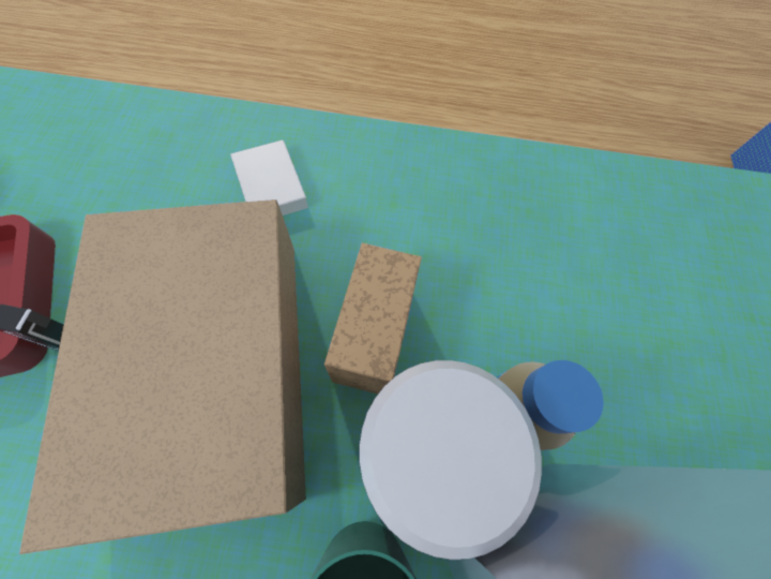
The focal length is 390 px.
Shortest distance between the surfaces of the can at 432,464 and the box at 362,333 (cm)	0.6
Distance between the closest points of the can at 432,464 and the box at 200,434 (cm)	3.6
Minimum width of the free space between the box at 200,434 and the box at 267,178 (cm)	2.6
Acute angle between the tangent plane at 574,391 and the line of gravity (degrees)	90
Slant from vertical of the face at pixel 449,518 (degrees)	90
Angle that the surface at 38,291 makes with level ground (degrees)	90
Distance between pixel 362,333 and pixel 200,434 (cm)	9.4
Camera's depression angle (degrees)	67
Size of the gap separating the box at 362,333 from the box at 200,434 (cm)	2.1
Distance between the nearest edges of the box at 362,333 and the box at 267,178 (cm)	7.8
